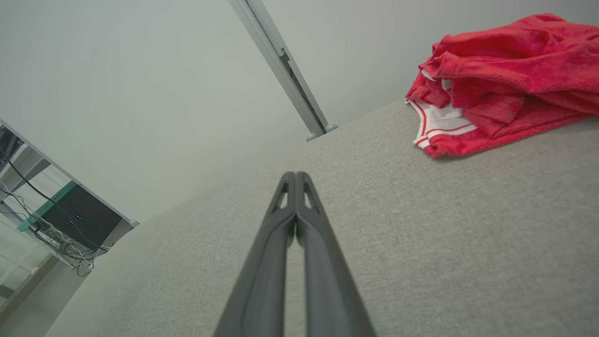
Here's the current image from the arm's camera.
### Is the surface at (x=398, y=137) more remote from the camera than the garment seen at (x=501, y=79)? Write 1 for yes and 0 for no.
1

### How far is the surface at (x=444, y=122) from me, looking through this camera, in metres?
0.262 metres

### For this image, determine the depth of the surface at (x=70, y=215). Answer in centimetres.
157.1 centimetres

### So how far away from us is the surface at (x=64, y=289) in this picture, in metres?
1.833 metres

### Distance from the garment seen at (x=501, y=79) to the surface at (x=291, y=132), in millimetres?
609 millimetres

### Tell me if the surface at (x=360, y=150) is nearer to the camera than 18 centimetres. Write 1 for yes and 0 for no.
0

